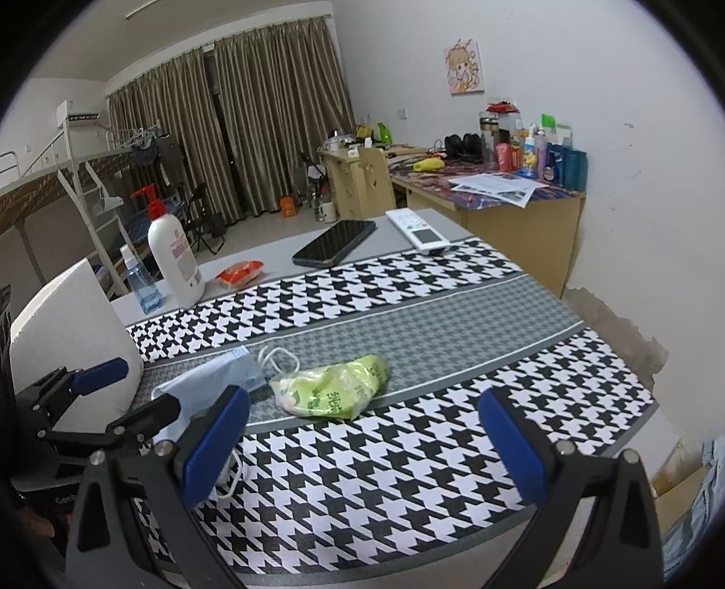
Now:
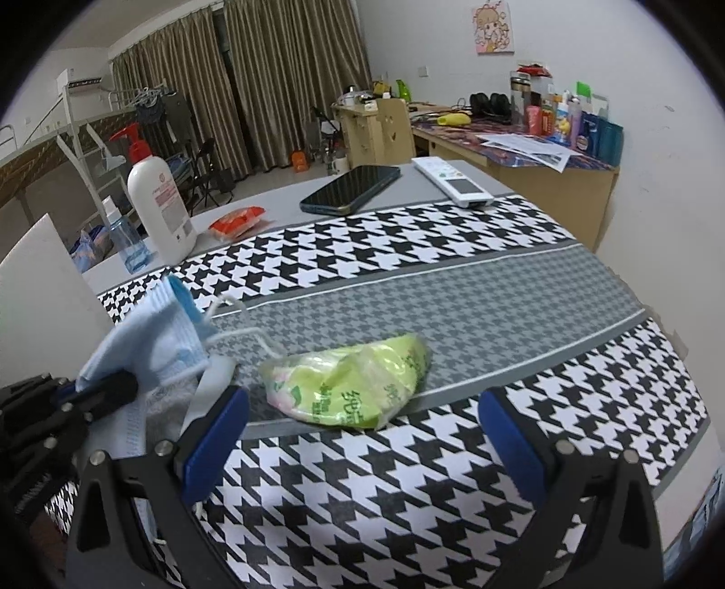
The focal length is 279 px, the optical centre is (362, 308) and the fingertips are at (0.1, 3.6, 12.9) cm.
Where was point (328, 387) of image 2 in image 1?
[318, 390]
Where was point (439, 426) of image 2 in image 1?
[397, 416]
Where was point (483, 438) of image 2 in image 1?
[429, 423]
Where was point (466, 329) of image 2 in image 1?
[419, 350]
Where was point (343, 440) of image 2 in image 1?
[329, 428]
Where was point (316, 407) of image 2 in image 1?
[310, 405]
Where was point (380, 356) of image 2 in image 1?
[352, 368]
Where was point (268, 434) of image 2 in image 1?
[277, 428]
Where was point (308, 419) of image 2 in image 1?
[305, 413]
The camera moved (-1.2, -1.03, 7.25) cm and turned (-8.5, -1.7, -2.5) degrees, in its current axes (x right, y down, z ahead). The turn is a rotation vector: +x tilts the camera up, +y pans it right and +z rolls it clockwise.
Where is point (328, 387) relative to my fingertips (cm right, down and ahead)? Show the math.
Same point in image 1: (318, 390)
Lens distortion: small
Without the rotation = (318, 390) rotated by (8.5, 1.7, 2.5) degrees = (325, 345)
Parallax in y = 345 − 387 = -42 px
Pixels from centre = 345 − 308 = 37 px
Depth = (focal length × move down − pixels from centre × move ahead) ÷ parallax = (279 × (-1.03) − 37 × 7.25) ÷ (-42) = (-287.37 − 268.25) ÷ (-42) = -555.62 ÷ (-42) = 13.2 cm
Right of the camera ≈ -1.7 cm
Down from the camera ≈ 3.9 cm
Offset = (right, down, depth) − fingertips = (-1.7, 3.9, 13.2) − (0.1, 3.6, 12.9) = (-1.8, 0.3, 0.3) cm
Is that point where the fingertips would close? yes
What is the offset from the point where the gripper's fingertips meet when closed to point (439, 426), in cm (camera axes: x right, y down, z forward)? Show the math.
Same point in image 1: (397, 416)
Lens distortion: small
Without the rotation = (397, 416) rotated by (8.5, 1.7, 2.5) degrees = (400, 373)
Parallax in y = 373 − 426 = -53 px
Pixels from centre = 373 − 308 = 65 px
Depth = (focal length × move down − pixels from centre × move ahead) ÷ parallax = (279 × (-1.03) − 65 × 7.25) ÷ (-53) = (-287.37 − 471.25) ÷ (-53) = -758.62 ÷ (-53) = 14.3 cm
Right of the camera ≈ 4.3 cm
Down from the camera ≈ 6.6 cm
Offset = (right, down, depth) − fingertips = (4.3, 6.6, 14.3) − (0.1, 3.6, 12.9) = (4.2, 3.0, 1.4) cm
Is that point where the fingertips would close? no
